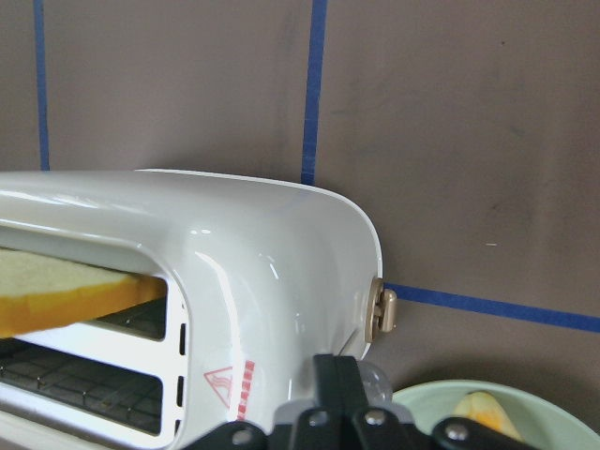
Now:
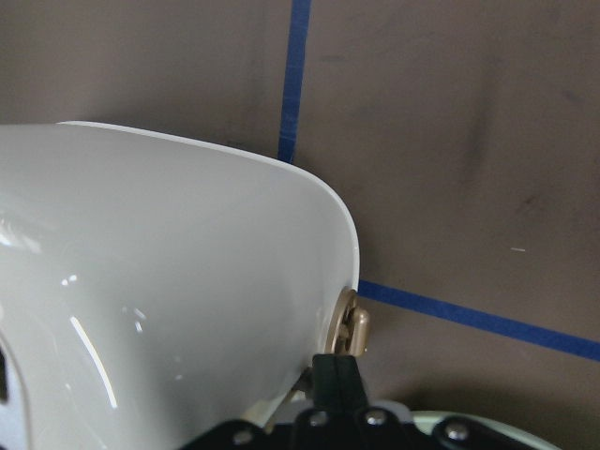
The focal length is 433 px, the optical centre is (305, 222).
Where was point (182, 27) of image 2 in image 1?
[221, 95]
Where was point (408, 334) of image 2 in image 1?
[413, 321]
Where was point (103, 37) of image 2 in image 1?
[155, 105]
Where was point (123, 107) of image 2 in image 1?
[171, 157]
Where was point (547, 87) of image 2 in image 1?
[498, 124]
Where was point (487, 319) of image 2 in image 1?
[473, 302]
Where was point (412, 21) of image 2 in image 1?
[397, 83]
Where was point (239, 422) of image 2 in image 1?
on the gripper
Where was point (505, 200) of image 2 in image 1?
[477, 207]
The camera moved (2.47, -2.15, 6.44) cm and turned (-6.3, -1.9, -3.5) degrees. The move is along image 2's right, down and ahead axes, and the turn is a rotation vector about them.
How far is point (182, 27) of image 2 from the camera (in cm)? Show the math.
In image 1: (221, 95)
Lens distortion: small
With the camera's turn undone = (221, 95) rotated by (6.3, 1.9, 3.5) degrees = (242, 38)
Parallax in x = 242 - 182 = 60 px
Pixels from centre = 242 - 305 = -63 px
Depth = (focal length * move right - pixels from centre * move ahead) / parallax = (433 * 2.47 - (-63) * 6.44) / 60 = (1069.51 - (-405.72)) / 60 = 1475.23 / 60 = 24.6 cm
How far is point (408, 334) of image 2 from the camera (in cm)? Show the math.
In image 1: (413, 321)
Lens distortion: small
With the camera's turn undone = (413, 321) rotated by (6.3, 1.9, 3.5) degrees = (421, 279)
Parallax in y = 279 - 334 = -55 px
Pixels from centre = 279 - 222 = 57 px
Depth = (focal length * move down - pixels from centre * move ahead) / parallax = (433 * (-2.15) - 57 * 6.44) / (-55) = (-930.95 - 367.08) / (-55) = -1298.03 / (-55) = 23.6 cm
